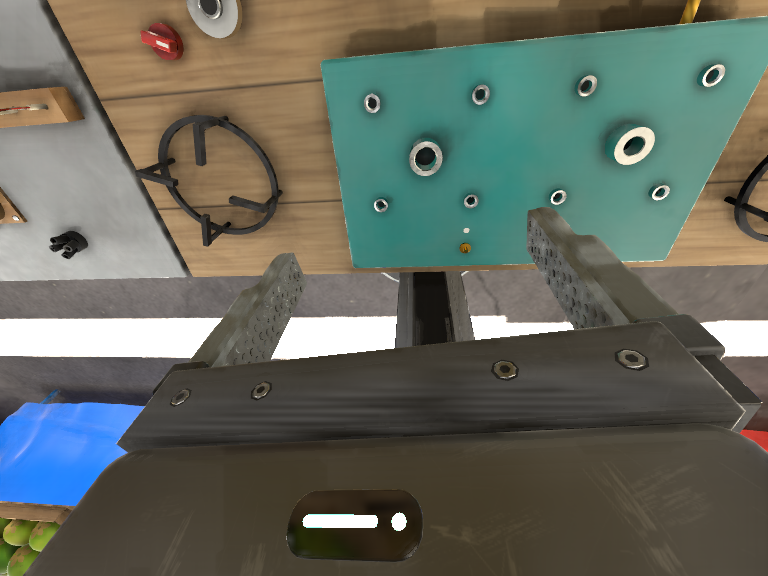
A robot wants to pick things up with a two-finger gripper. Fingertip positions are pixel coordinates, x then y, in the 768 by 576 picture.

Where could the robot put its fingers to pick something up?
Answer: [[566, 100], [602, 69]]

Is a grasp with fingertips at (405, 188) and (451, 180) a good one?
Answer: No

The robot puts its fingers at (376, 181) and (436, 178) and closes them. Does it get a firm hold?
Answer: No

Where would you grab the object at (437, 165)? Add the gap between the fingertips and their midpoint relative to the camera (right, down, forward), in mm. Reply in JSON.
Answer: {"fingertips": [[401, 159], [449, 150]], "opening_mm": 58, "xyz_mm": [49, -160, 373]}

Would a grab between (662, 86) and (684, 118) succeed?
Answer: No

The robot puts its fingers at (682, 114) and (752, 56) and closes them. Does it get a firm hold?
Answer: No

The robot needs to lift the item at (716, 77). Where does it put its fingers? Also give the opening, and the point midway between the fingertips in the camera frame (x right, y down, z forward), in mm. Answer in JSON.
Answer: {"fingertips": [[676, 102], [742, 45]], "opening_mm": 59, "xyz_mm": [326, -214, 311]}

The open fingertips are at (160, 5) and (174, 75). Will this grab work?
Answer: Yes

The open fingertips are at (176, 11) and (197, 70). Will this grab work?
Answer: No

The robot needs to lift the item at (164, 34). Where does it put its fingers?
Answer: [[158, 12], [174, 70]]

